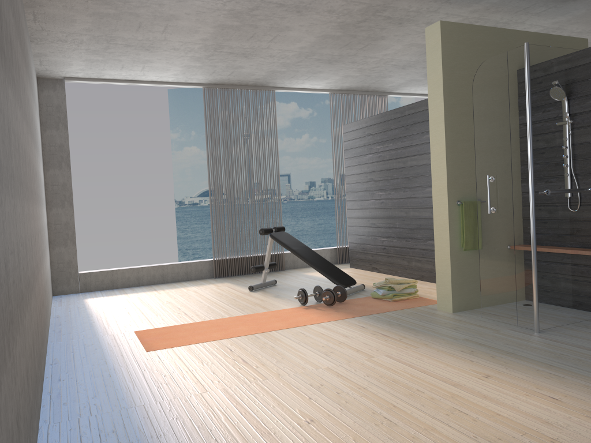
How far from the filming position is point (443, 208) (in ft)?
14.6

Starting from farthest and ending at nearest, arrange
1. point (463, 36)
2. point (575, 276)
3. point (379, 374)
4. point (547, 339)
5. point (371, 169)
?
point (371, 169) → point (463, 36) → point (575, 276) → point (547, 339) → point (379, 374)

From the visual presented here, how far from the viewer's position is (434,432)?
2.24 meters

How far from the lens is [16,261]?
77.6 inches

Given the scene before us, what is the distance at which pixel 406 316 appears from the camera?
14.4 feet

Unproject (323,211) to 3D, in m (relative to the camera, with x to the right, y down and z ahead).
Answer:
(2.02, -0.69, 36.94)

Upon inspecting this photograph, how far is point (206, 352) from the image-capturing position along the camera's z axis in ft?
12.0

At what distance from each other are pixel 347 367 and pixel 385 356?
1.06 feet

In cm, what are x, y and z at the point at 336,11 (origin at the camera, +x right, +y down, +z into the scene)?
(38, -193, 471)

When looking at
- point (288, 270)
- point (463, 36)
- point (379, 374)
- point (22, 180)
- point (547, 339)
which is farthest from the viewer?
point (288, 270)

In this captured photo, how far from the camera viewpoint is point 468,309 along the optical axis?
14.8ft

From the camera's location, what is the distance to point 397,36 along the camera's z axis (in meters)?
5.54

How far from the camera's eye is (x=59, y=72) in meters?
6.25

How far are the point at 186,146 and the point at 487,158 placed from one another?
116ft

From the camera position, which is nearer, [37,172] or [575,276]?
[575,276]

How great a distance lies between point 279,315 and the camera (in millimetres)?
4724

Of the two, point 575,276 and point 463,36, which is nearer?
point 575,276

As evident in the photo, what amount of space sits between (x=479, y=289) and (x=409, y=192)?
2.00 metres

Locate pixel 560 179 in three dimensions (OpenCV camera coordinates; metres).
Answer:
(1.95, -0.31, 3.77)

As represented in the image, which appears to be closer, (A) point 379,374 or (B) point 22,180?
(B) point 22,180

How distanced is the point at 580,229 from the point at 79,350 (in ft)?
12.8

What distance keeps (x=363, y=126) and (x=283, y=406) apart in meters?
5.18

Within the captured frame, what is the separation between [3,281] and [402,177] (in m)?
5.41
